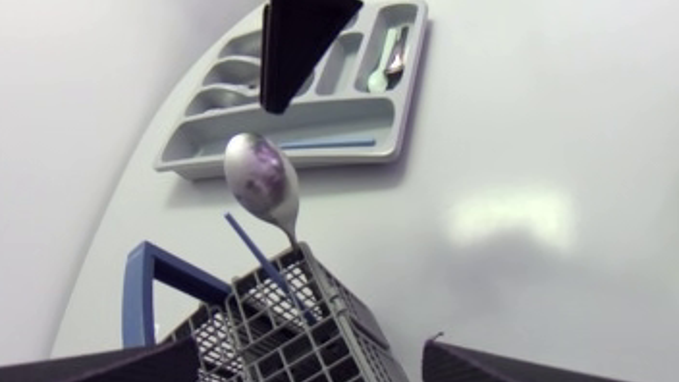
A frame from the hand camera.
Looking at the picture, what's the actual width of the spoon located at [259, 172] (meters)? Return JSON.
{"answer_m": 0.041}
